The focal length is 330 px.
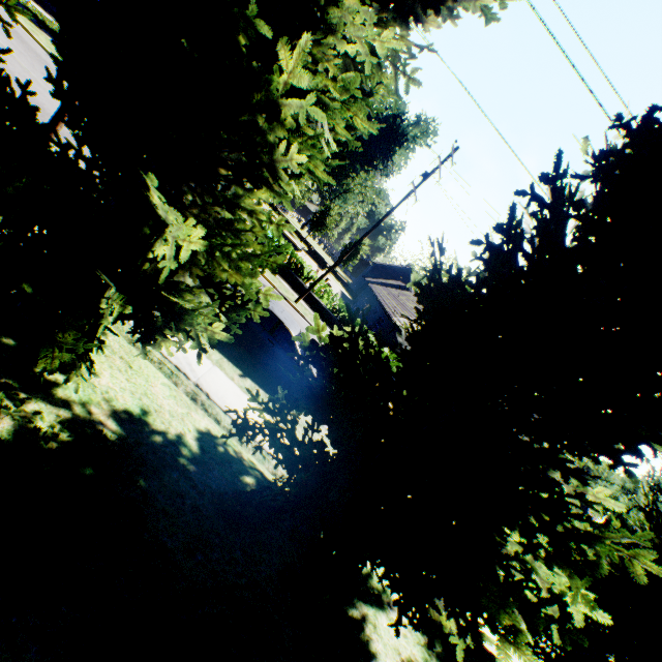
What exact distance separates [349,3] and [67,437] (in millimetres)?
5701

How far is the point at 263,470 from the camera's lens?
265 inches

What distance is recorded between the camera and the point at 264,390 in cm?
929

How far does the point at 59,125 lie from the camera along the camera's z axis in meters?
6.73

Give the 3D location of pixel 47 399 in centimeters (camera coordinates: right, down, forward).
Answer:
(-355, 86, 413)

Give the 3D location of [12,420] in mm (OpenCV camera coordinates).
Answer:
(-3440, 968, 3580)

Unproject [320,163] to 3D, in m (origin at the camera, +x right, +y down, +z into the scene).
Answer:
(-0.14, -2.08, 4.12)

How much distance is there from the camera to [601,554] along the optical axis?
289 centimetres

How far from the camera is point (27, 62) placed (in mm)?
13219

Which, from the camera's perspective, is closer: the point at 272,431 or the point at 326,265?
the point at 272,431

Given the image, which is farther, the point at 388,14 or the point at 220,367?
the point at 220,367

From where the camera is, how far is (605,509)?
38.6 meters

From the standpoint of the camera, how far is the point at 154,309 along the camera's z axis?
15.5 ft

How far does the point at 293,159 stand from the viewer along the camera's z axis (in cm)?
353

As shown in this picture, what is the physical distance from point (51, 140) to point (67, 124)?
2.19 ft

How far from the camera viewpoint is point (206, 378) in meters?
7.60

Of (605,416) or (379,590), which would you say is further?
(379,590)

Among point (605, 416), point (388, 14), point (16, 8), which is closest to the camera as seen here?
point (605, 416)

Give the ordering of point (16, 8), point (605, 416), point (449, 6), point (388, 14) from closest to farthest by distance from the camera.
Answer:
point (605, 416)
point (449, 6)
point (388, 14)
point (16, 8)

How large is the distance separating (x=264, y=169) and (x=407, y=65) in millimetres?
2800

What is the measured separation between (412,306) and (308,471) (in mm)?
29738

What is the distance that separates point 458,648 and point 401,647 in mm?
1205

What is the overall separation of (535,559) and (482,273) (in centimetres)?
413
